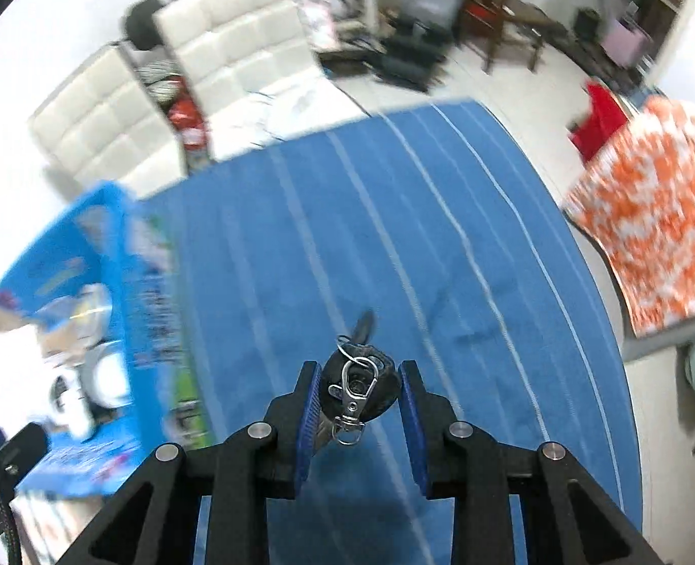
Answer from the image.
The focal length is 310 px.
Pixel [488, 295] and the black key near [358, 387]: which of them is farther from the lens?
pixel [488, 295]

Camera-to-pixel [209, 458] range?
2.7 inches

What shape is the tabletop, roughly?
Roughly rectangular with rounded corners

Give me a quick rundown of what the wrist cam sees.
A black two-finger gripper is over a table with a blue striped cloth, with a dark key fob and metal clip between its fingertips. A blue open-top container full of assorted items sits on the left. Cream tufted chairs are at the top left and an orange-and-white patterned fabric is on the right.

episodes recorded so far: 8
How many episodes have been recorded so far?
8 episodes have been recorded so far.

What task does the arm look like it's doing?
Gripping or handling a key fob

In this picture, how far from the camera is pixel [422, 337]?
10.6 inches

